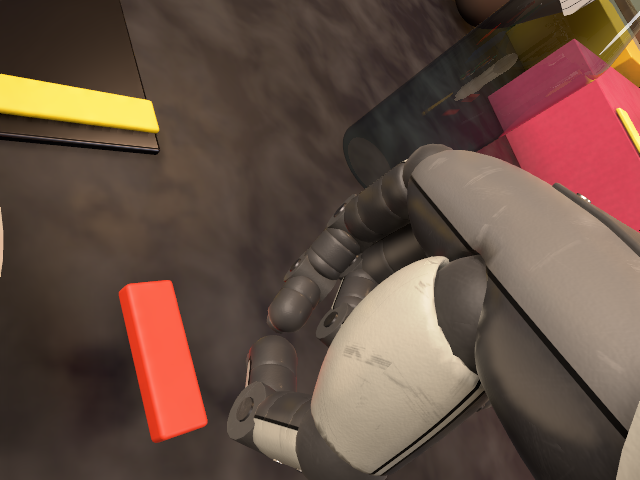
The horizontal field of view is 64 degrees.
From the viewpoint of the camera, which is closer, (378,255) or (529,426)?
(529,426)

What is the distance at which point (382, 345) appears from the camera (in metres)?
0.079

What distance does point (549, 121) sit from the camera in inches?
24.68

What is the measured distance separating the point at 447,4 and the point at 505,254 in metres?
0.761

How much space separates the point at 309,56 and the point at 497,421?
0.321m

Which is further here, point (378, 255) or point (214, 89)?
point (214, 89)

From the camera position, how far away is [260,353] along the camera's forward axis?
13.2 centimetres

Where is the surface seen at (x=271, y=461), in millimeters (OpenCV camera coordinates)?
(-23, 105, 244)

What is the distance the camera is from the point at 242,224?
0.295 metres

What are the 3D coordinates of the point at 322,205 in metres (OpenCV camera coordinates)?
(0.002, -0.024, 0.351)

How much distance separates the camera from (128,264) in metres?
0.237

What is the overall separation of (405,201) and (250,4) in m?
0.329

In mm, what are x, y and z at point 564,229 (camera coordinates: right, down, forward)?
(34, -1, 72)

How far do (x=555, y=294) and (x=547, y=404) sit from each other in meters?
0.013

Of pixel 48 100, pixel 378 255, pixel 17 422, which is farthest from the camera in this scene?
pixel 48 100

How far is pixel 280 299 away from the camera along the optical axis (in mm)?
146

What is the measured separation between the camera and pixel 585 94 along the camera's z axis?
0.598 meters

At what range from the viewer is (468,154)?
0.105 m

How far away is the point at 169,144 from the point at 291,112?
116mm

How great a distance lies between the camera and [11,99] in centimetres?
22.3

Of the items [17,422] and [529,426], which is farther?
[17,422]

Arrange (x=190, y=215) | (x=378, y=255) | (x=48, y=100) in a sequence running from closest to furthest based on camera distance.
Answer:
(x=378, y=255)
(x=48, y=100)
(x=190, y=215)

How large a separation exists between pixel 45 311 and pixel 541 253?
0.196 meters
